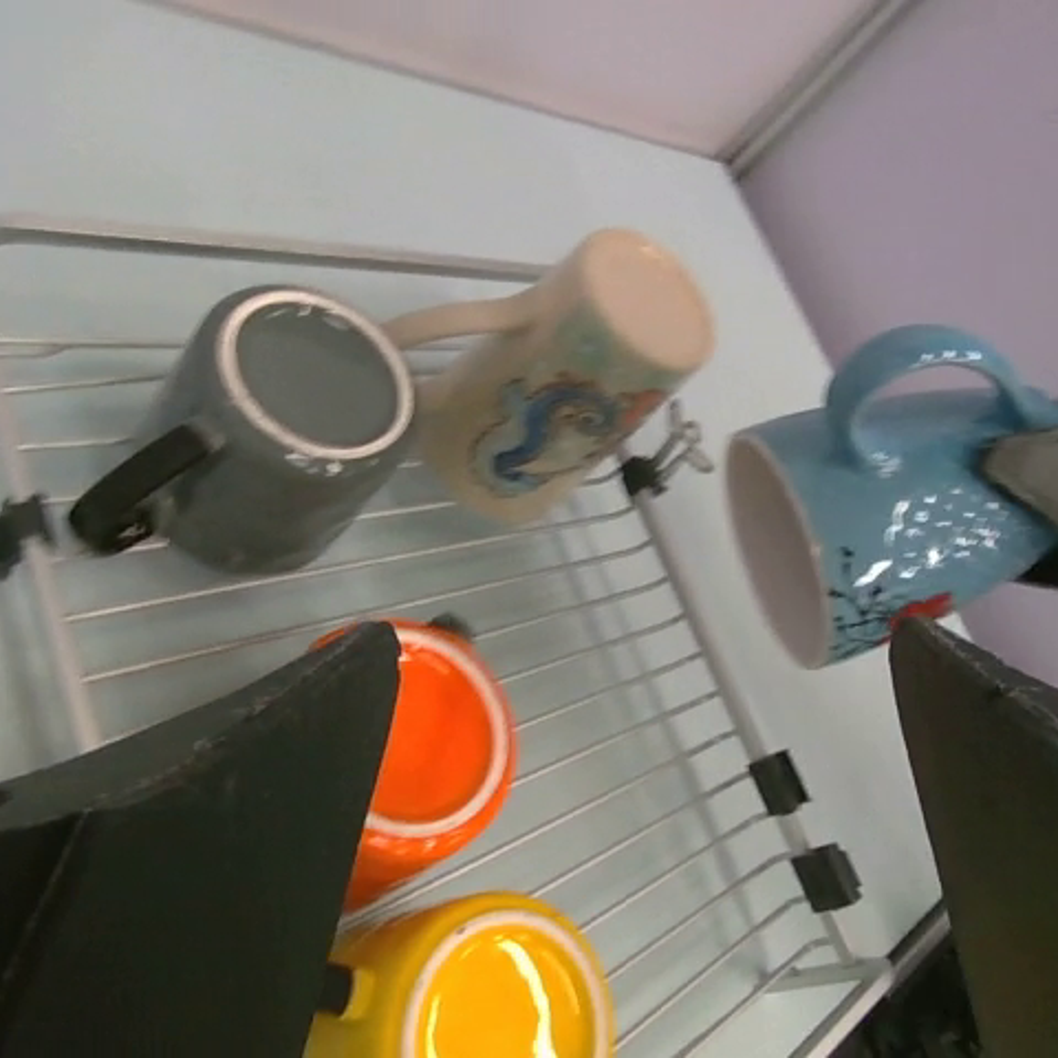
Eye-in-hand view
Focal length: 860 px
Q: Does the blue mug at 871,523 appear somewhere other than left of the photo's centre?
[A] yes
[B] no
A: [A]
Q: If this photo were flipped upside down, would the beige mug at 591,347 appear above the blue mug at 871,523?
[A] no
[B] yes
A: [A]
Q: Sorting items by how far they are from the camera, farthest first, does the blue mug at 871,523 come after the beige mug at 591,347?
[A] no
[B] yes
A: [B]
Q: If some code reports x(the orange mug at 450,750) > x(the grey mug at 274,430) for this photo, which way across the image, right or left, does its x-axis run?
[A] right
[B] left
A: [A]
Q: Someone named the side of the beige mug at 591,347 that the grey mug at 274,430 is on and got it right. Which side did they name, right or left?
[A] right
[B] left
A: [B]
Q: If a person has spotted the blue mug at 871,523, is looking leftward in the picture the right advice for finding the yellow mug at 490,975?
[A] no
[B] yes
A: [B]
